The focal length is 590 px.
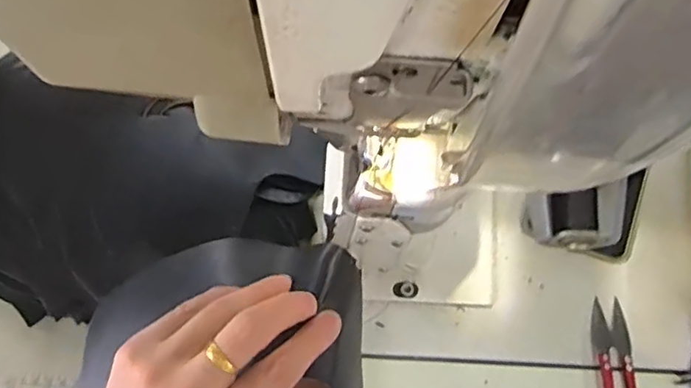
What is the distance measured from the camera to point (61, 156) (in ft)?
1.28

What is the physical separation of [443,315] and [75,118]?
0.29 m

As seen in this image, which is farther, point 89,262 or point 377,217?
point 89,262

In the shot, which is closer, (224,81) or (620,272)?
(224,81)

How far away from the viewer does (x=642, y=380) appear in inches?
16.64

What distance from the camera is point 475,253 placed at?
1.441ft

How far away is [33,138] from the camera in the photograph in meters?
0.39

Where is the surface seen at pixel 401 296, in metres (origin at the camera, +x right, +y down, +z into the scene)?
(0.041, 0.076, 0.429)

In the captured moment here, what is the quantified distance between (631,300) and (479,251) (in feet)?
0.39

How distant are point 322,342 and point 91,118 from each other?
0.23 m

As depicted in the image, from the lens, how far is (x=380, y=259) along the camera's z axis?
0.43m

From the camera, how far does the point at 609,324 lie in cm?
43.3

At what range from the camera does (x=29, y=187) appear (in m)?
0.38

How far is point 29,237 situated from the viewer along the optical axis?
0.38m

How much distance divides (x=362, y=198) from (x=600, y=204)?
16.4 cm

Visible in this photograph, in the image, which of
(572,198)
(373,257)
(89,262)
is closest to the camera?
(572,198)

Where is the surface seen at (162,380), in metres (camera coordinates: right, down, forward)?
(-0.078, 0.080, 0.244)

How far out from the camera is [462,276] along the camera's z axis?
0.43m

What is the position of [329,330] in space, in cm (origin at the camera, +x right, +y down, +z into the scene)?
(-0.8, 6.8, 28.7)

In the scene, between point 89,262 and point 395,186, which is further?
point 89,262

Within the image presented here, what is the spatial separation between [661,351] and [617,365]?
36mm

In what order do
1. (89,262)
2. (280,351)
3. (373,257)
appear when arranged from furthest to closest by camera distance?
(373,257)
(89,262)
(280,351)

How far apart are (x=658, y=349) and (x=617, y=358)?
0.03 metres
